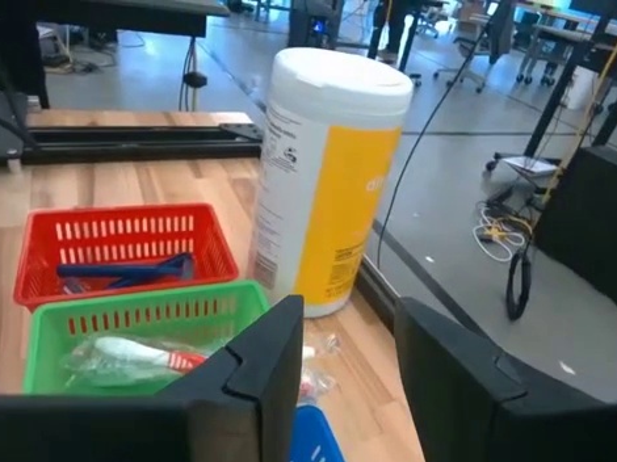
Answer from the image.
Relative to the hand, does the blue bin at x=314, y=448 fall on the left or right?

left

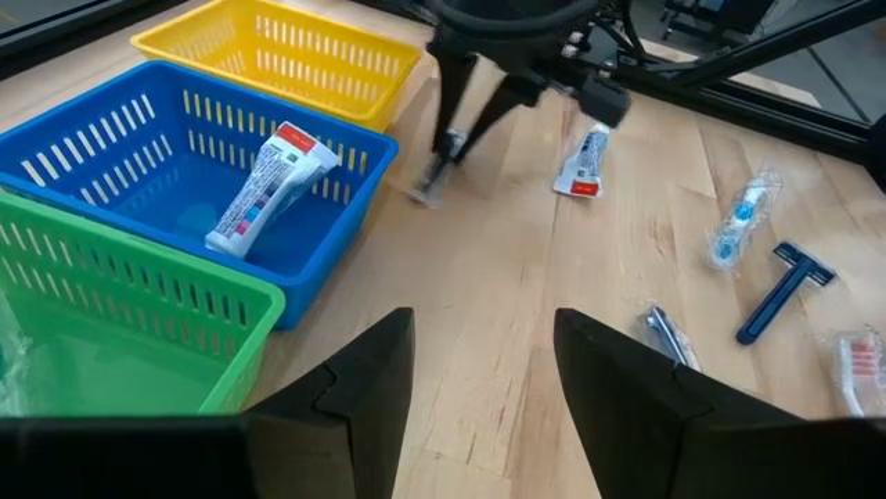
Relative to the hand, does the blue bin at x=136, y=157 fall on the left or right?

left

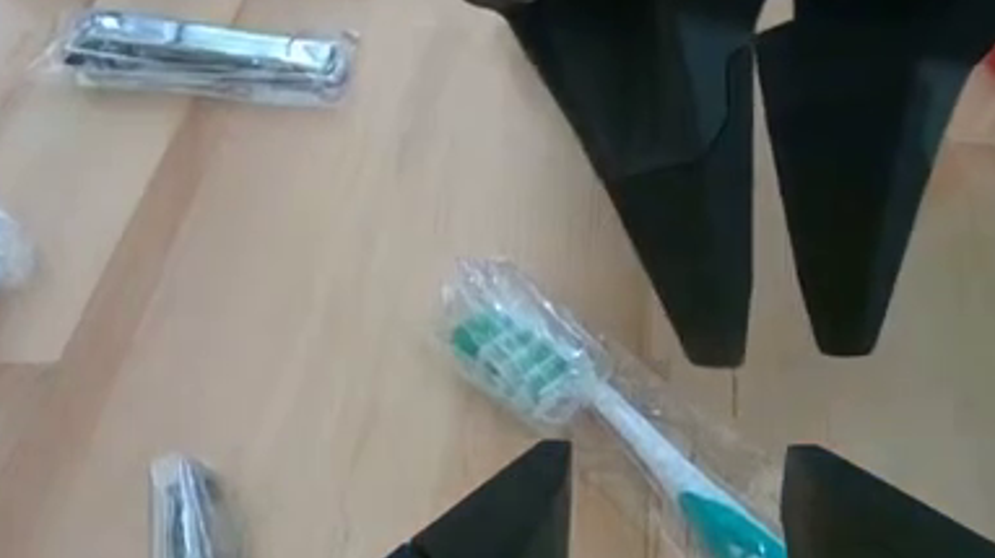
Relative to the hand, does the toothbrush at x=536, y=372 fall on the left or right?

left

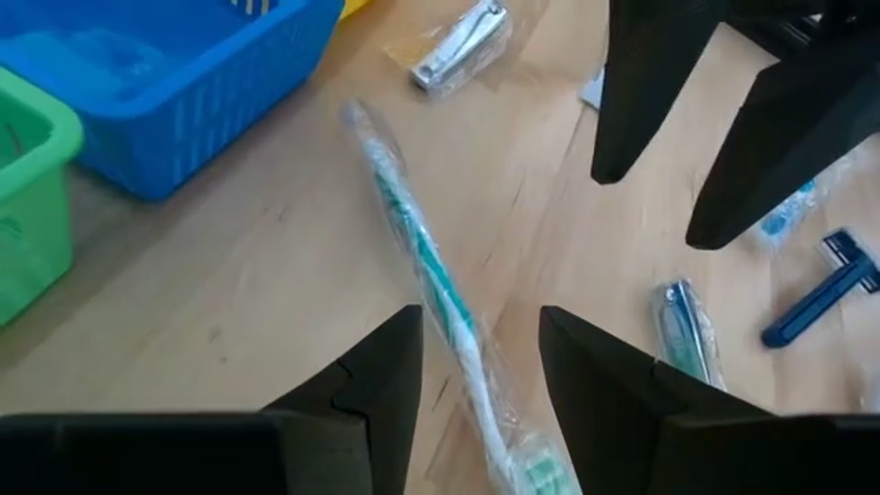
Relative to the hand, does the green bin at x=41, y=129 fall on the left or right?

left

